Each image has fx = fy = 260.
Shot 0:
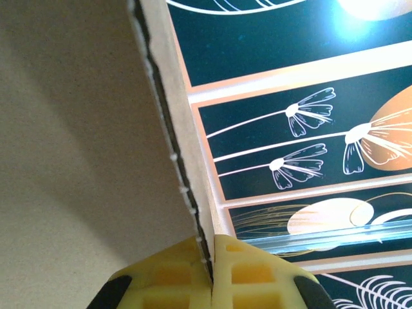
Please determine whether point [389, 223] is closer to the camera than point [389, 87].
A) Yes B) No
B) No
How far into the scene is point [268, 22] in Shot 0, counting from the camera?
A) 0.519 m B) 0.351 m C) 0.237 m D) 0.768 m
B) 0.351 m
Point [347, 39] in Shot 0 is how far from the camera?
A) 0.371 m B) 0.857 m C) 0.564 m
A) 0.371 m
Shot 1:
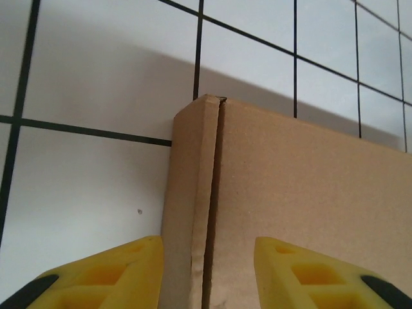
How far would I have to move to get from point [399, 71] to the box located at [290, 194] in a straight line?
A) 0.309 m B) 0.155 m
A) 0.309 m
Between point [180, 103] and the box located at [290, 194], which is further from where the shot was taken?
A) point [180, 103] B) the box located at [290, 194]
A) point [180, 103]
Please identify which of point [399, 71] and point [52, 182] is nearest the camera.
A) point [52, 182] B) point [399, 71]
A) point [52, 182]
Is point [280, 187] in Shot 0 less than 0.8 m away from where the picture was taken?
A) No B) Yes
B) Yes
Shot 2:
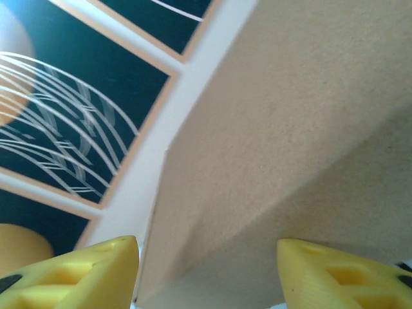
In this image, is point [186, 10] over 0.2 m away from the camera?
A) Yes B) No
A) Yes
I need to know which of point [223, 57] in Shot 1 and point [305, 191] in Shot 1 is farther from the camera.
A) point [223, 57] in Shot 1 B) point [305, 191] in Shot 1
A) point [223, 57] in Shot 1
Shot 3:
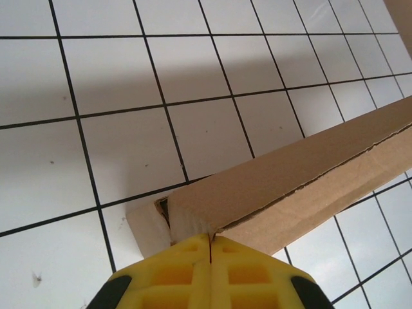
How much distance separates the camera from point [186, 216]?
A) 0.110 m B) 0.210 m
A) 0.110 m
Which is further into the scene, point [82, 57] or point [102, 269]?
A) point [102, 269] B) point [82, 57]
B) point [82, 57]
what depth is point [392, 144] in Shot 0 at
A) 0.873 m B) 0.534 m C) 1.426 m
B) 0.534 m
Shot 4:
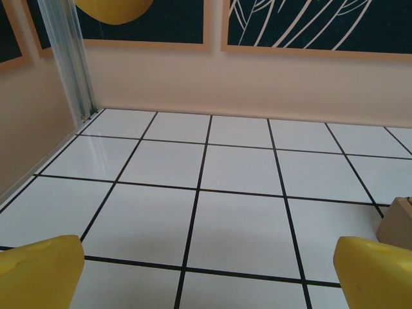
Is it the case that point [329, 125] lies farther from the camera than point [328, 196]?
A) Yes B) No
A) Yes
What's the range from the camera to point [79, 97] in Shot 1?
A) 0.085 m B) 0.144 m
B) 0.144 m
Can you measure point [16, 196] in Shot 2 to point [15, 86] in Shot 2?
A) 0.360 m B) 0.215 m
B) 0.215 m
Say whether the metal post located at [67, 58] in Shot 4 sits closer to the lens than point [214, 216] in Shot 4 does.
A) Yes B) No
B) No
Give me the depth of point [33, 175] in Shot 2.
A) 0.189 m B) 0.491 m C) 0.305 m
B) 0.491 m
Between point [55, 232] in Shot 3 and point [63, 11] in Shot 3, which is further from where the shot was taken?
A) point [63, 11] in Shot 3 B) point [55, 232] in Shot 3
A) point [63, 11] in Shot 3
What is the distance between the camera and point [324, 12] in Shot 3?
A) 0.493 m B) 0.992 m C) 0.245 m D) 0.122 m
A) 0.493 m
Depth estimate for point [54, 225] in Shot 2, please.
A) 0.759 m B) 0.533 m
B) 0.533 m
